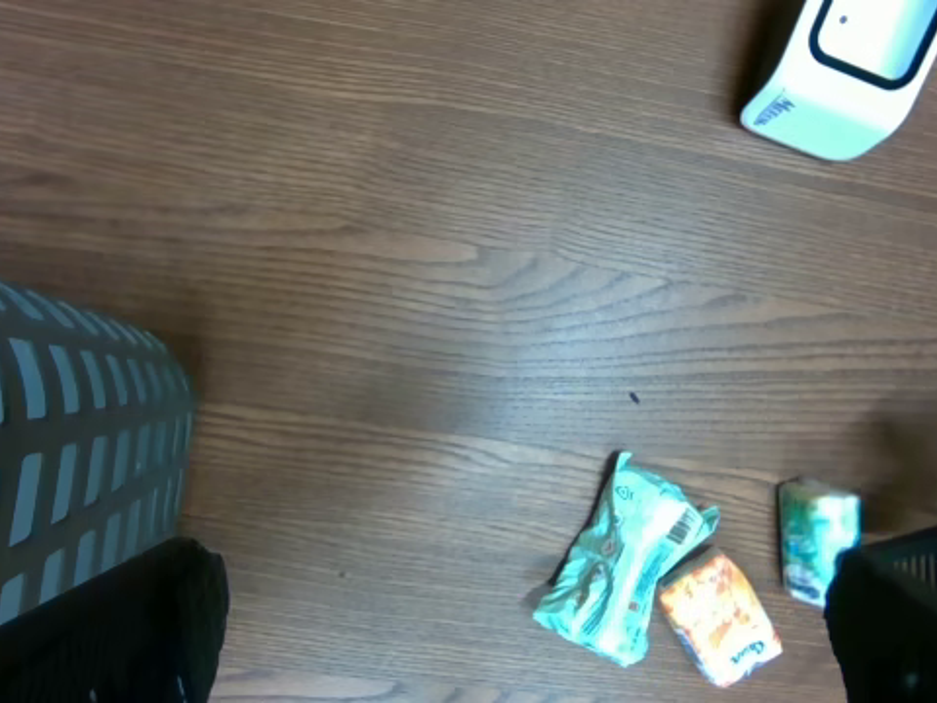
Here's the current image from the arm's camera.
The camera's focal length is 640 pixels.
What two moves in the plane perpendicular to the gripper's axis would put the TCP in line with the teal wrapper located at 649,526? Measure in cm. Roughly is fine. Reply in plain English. The in-plane displacement from the gripper axis to the teal wrapper located at 649,526 amounts to 8 cm to the right and 20 cm down.
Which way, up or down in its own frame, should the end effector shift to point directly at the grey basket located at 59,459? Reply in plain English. To aim directly at the grey basket located at 59,459, the end effector must shift, in its own frame, down.
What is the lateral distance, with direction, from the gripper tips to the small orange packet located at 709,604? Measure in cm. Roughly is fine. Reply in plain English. The lateral offset of the small orange packet located at 709,604 from the gripper fingertips is 12 cm to the right.
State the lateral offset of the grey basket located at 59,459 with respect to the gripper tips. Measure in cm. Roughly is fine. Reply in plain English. The lateral shift required before the jaws line up with the grey basket located at 59,459 is 15 cm to the left.
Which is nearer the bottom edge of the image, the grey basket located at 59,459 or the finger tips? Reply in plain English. The finger tips are nearer the bottom of the image than the grey basket located at 59,459.
